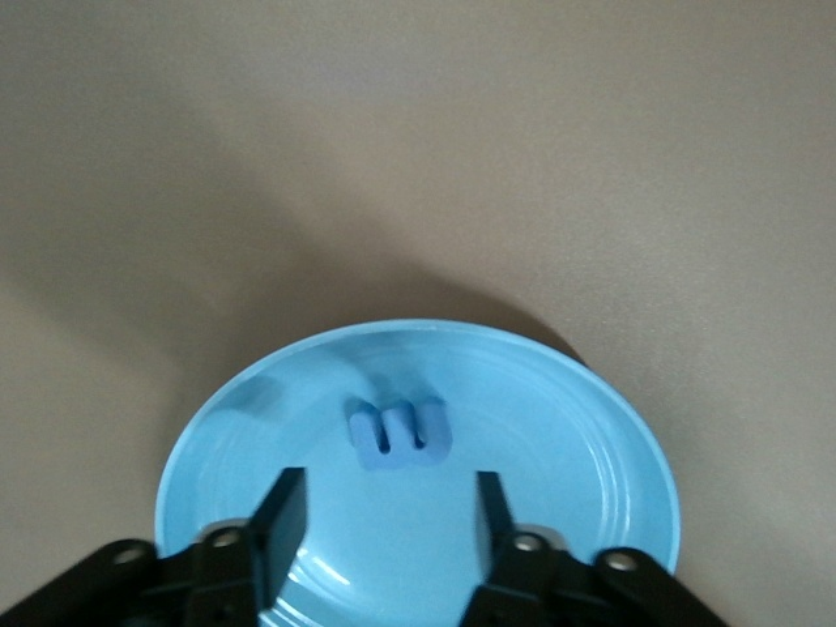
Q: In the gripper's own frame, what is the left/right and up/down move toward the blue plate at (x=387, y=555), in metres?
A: 0.005 to the left, 0.046 down
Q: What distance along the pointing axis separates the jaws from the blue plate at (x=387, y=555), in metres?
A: 0.052
